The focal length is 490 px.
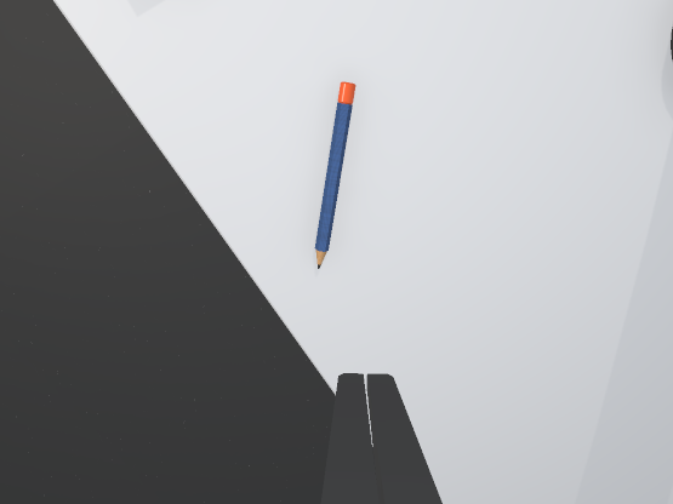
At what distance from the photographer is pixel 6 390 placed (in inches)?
47.15

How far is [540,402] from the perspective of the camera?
1.364 feet

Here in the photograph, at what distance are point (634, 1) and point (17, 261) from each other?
1193 millimetres

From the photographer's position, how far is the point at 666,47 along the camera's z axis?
0.324 m

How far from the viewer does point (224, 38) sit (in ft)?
1.043

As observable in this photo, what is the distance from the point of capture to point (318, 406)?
1223 mm

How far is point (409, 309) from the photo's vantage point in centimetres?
38.5

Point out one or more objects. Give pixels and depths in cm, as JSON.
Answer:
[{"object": "pencil", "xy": [334, 169], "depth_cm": 33.8}]

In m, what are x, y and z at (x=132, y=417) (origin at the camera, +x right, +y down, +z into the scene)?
(-0.515, 0.419, 1.228)

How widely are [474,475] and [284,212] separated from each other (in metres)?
0.293

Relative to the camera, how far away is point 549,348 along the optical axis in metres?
0.398

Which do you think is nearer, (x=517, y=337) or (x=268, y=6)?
(x=268, y=6)

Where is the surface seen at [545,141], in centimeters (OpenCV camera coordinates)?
(14.3, -7.6, 34.3)

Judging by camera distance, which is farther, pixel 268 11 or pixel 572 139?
pixel 572 139

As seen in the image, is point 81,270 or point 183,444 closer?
point 81,270

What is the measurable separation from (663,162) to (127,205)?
3.173ft

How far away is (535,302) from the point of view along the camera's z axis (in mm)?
384

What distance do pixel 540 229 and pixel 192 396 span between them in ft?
3.460
